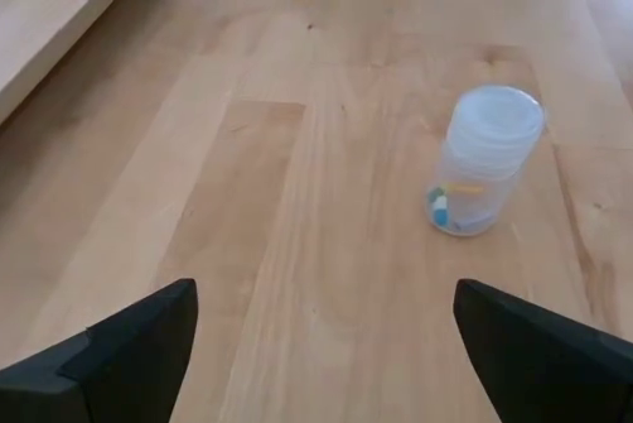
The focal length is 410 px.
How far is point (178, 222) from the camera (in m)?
0.207
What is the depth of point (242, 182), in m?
0.220
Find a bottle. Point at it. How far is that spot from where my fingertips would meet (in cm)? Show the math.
Where the fingertips would meet: at (323, 303), depth: about 11.0 cm
Bottle: at (499, 118), depth: about 15.0 cm
Forward = object depth - fingertip depth = 15.0 - 11.0 = 4.0 cm
Right of the fingertips: about 6.9 cm
Down from the fingertips: about -6.1 cm
Total distance = sqrt(forward^2 + right^2 + down^2) = sqrt(4.0^2 + 6.9^2 + (-6.1)^2) = 10.0 cm
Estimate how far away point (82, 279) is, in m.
0.191
